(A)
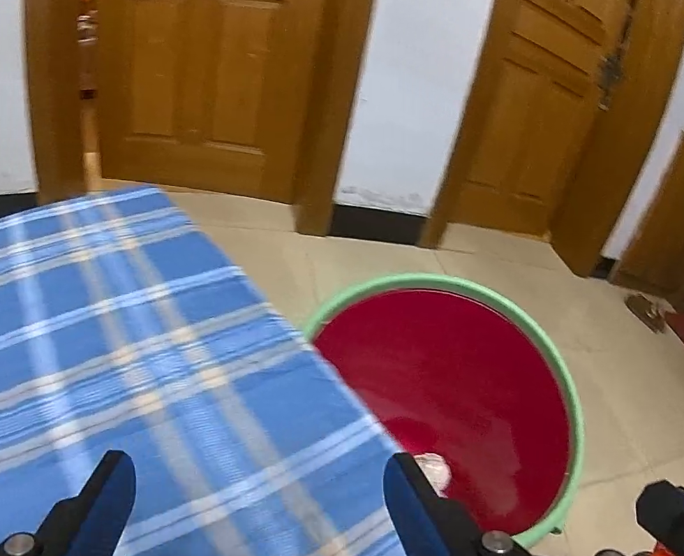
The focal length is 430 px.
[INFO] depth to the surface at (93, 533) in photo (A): 6.8 centimetres
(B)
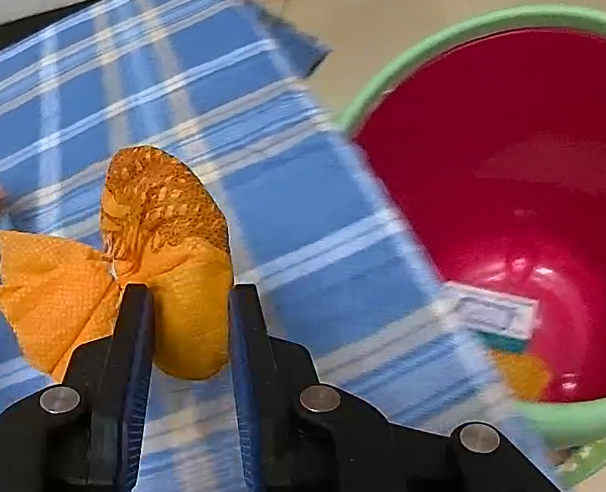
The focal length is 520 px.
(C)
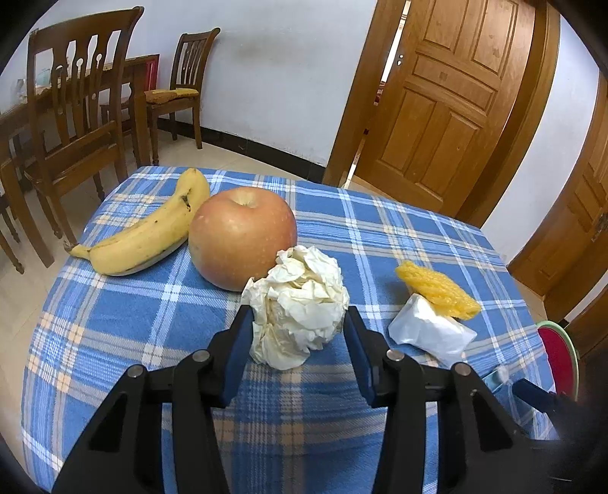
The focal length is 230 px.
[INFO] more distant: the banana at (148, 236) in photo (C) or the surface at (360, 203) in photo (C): the surface at (360, 203) in photo (C)
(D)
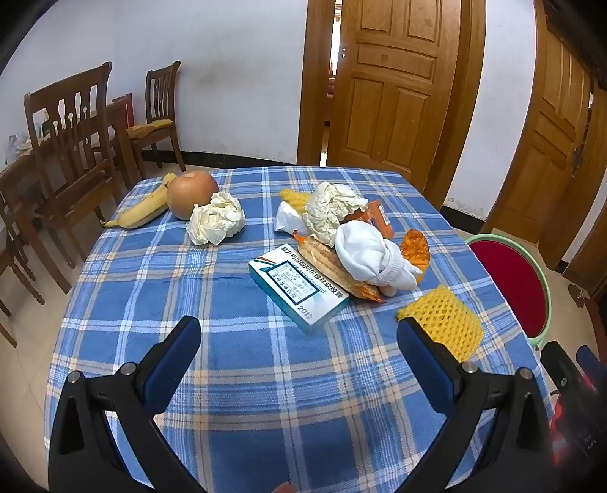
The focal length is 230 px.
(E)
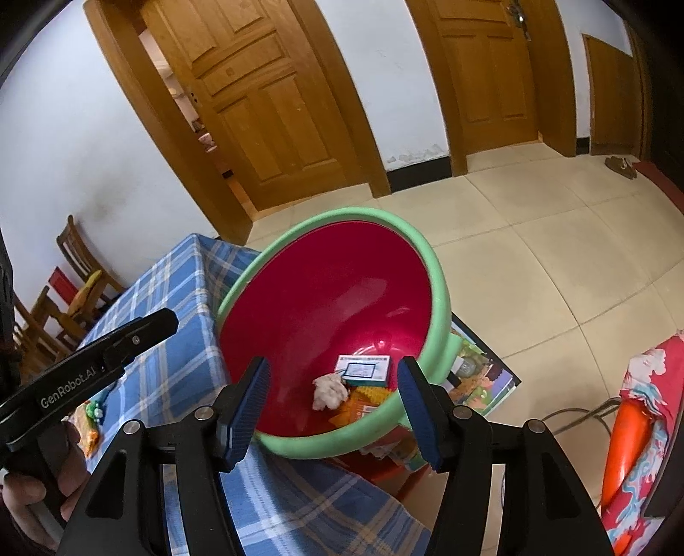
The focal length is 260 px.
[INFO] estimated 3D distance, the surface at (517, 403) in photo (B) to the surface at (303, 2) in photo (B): 134.9 centimetres
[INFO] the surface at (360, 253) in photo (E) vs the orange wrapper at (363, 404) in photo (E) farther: the orange wrapper at (363, 404) in photo (E)
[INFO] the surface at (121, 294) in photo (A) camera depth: 25.9 centimetres
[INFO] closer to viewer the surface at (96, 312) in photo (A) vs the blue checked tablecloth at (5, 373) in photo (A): the blue checked tablecloth at (5, 373) in photo (A)
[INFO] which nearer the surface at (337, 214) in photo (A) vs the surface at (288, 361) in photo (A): the surface at (288, 361) in photo (A)
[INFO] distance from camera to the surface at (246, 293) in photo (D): 21.9 centimetres
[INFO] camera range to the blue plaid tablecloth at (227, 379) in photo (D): 15.7 centimetres
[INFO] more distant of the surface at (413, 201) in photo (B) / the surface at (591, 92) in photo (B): the surface at (413, 201) in photo (B)
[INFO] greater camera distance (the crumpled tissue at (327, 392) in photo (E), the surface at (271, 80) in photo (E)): the surface at (271, 80) in photo (E)
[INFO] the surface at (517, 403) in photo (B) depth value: 16.2 centimetres
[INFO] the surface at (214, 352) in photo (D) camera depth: 17.2 centimetres
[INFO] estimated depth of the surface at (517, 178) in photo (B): 39.0 centimetres
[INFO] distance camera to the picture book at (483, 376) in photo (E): 35.6 centimetres
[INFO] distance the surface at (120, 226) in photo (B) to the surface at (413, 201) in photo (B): 28.5 centimetres
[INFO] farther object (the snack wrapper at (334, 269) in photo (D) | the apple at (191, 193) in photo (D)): the apple
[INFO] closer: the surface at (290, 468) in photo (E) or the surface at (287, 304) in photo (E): the surface at (290, 468) in photo (E)
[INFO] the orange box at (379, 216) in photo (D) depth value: 22.6 centimetres
